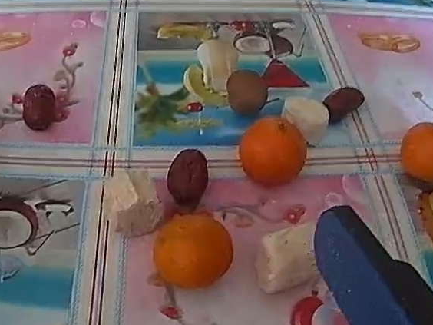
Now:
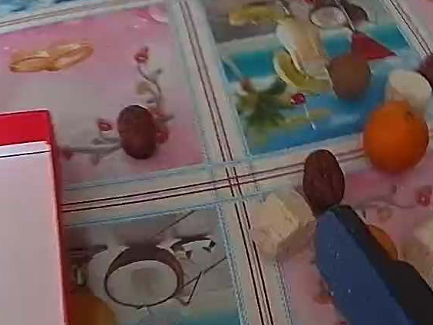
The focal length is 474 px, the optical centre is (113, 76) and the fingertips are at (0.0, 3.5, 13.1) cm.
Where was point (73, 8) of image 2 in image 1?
[27, 4]
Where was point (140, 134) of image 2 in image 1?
[39, 109]
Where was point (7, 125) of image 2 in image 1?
out of view
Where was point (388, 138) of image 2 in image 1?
[259, 150]
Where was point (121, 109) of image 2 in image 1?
[30, 86]
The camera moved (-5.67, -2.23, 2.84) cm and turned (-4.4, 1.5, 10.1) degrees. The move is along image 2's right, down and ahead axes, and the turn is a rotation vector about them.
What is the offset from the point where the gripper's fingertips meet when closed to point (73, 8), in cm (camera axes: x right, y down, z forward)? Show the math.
Match in image 1: (27, 4)
Lens distortion: small
With the camera's turn undone = (27, 4) rotated by (4.4, -1.5, -10.1) degrees = (-2, -16)
Disparity in x = -2 - 73 = -75 px
Pixels from centre = -2 - 113 = -115 px
Depth = (focal length · move right - pixels from centre · move ahead) / disparity = (474 · (-5.67) - (-115) · 2.84) / (-75) = (-2687.58 - (-326.6)) / (-75) = -2360.98 / (-75) = 31.5 cm
Right of the camera = (x - centre x) · depth / focal length = (73 - 113) · 31.5 / 474 = -2.7 cm
Down from the camera = (y - centre y) · depth / focal length = (8 - 76) · 31.5 / 474 = -4.5 cm
From the fingertips = (right, down, depth) - fingertips = (-2.7, -4.5, 31.5) - (0.0, 3.5, 13.1) = (-2.7, -8.0, 18.4) cm
Is that point where the fingertips would close? no
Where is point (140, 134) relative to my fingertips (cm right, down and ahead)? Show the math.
Match in image 1: (39, 109)
Lens distortion: small
With the camera's turn undone = (39, 109) rotated by (4.4, -1.5, -10.1) degrees = (30, 86)
Disparity in x = 30 - 140 = -110 px
Pixels from centre = 30 - 113 = -83 px
Depth = (focal length · move right - pixels from centre · move ahead) / disparity = (474 · (-5.67) - (-83) · 2.84) / (-110) = (-2687.58 - (-235.72)) / (-110) = -2451.86 / (-110) = 22.3 cm
Right of the camera = (x - centre x) · depth / focal length = (140 - 113) · 22.3 / 474 = 1.3 cm
Down from the camera = (y - centre y) · depth / focal length = (134 - 76) · 22.3 / 474 = 2.7 cm
From the fingertips = (right, down, depth) - fingertips = (1.3, 2.7, 22.3) - (0.0, 3.5, 13.1) = (1.3, -0.8, 9.2) cm
Is that point where the fingertips would close? no
